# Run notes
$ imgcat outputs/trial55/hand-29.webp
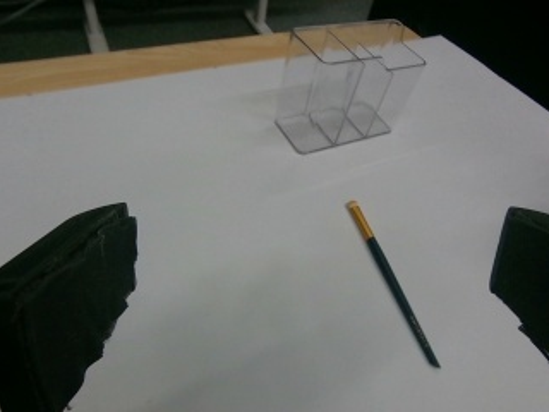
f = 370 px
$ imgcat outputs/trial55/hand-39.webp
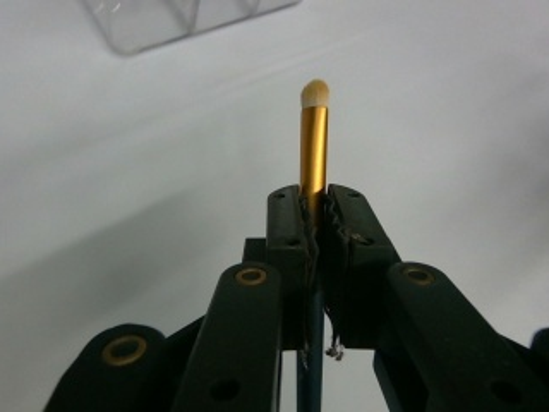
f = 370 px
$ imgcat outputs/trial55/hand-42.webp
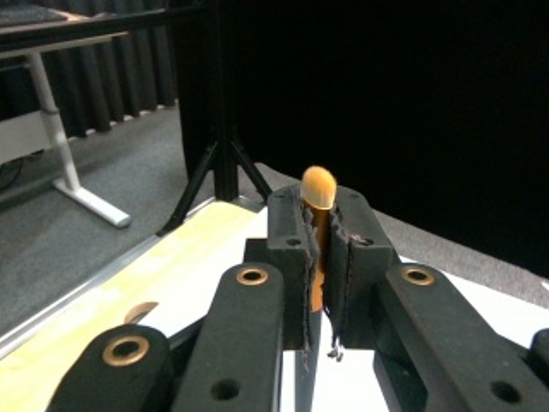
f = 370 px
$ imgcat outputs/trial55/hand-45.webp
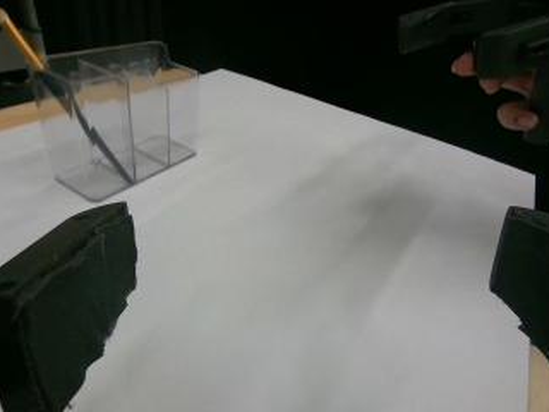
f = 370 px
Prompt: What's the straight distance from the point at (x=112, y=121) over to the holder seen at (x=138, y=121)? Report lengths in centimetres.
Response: approx. 2.5 centimeters

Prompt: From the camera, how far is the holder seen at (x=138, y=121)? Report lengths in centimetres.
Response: approx. 31.0 centimeters

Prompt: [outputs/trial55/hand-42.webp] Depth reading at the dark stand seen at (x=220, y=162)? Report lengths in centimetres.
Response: approx. 153.5 centimeters

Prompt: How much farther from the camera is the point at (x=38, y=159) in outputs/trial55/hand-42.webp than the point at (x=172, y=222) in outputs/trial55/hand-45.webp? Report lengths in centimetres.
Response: 161.8 centimeters

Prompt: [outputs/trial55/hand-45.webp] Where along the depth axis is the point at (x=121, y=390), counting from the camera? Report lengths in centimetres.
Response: approx. 19.2 centimeters

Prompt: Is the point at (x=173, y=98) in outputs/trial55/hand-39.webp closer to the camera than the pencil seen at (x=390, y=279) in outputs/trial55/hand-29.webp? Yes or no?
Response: yes

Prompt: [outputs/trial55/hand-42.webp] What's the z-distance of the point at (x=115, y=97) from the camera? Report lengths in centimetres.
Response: approx. 220.4 centimeters

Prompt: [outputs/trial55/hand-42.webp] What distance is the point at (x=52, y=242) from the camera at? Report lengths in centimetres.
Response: approx. 141.7 centimeters

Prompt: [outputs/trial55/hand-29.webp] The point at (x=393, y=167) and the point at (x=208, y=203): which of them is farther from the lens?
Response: the point at (x=393, y=167)

